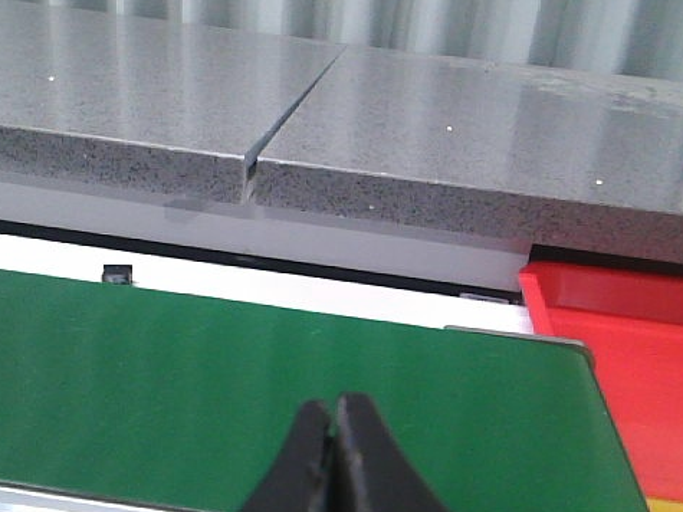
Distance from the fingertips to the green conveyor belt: 0.213 m.
